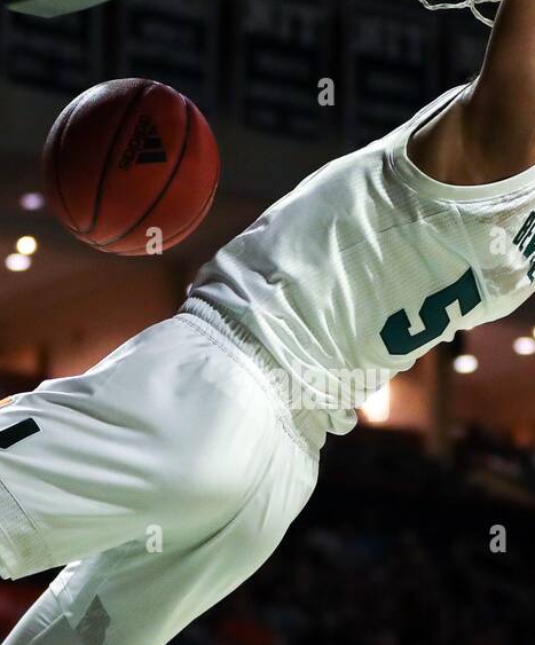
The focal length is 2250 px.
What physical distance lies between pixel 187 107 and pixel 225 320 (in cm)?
46

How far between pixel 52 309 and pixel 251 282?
18.1 metres

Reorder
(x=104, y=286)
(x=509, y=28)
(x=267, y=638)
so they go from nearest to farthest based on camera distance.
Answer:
(x=509, y=28), (x=267, y=638), (x=104, y=286)

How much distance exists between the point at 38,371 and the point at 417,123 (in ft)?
59.4

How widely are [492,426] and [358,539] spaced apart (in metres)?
6.78

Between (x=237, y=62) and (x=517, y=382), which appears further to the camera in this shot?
(x=517, y=382)

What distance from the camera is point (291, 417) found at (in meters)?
4.11

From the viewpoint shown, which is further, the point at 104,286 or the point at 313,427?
the point at 104,286

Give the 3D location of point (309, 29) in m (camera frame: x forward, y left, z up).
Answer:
(17.69, -0.33, 2.28)

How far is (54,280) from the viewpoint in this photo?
21.8 metres

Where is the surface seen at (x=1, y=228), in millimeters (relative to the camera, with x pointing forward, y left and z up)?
(19972, 2336, 822)

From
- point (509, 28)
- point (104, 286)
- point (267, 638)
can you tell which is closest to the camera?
point (509, 28)

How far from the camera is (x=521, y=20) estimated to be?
3800 millimetres

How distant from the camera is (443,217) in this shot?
4.01m

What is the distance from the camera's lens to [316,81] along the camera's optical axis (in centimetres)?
1754

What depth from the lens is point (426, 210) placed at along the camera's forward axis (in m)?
4.02

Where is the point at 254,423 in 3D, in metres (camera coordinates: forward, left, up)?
(4.00, 0.02, -0.18)

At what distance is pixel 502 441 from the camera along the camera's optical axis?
69.5 feet

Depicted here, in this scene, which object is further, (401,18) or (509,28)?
(401,18)

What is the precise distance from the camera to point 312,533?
16.8 metres

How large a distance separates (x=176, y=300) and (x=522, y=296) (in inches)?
635

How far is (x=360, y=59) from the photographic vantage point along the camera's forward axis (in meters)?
17.7

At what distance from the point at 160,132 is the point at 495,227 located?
2.17 ft
